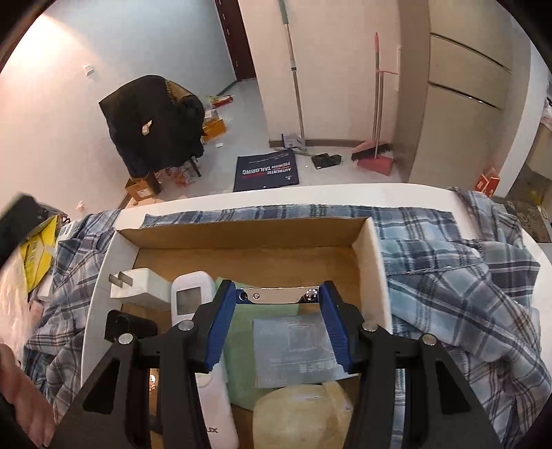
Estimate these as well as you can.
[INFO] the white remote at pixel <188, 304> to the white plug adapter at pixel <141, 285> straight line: 0.038 meters.
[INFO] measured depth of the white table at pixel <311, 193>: 0.229 meters.
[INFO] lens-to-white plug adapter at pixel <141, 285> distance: 0.130 meters.
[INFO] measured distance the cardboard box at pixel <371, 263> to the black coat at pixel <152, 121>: 1.316 meters.
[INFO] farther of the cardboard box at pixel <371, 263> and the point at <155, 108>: The point at <155, 108>.
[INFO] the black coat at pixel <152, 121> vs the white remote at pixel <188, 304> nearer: The white remote.
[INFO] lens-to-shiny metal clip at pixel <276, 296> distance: 0.118 meters.
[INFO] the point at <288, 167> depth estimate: 1.396 meters.
